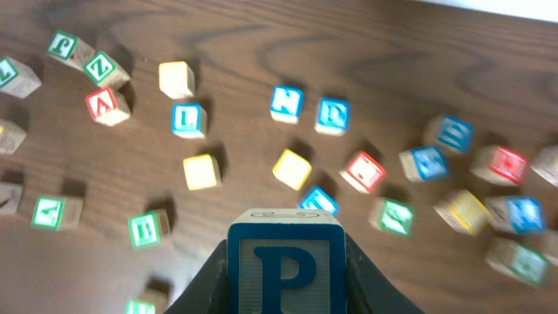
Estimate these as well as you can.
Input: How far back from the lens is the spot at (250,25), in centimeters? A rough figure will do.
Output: About 35 centimeters.
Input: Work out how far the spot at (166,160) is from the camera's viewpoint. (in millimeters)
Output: About 331 millimeters.
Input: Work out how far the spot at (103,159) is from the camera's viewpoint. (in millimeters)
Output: About 333 millimeters.
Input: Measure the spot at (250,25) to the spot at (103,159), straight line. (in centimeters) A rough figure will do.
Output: About 24 centimeters.
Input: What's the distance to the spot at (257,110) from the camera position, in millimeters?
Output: About 336 millimeters.
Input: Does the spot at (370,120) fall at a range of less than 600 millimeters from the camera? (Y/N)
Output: Y.
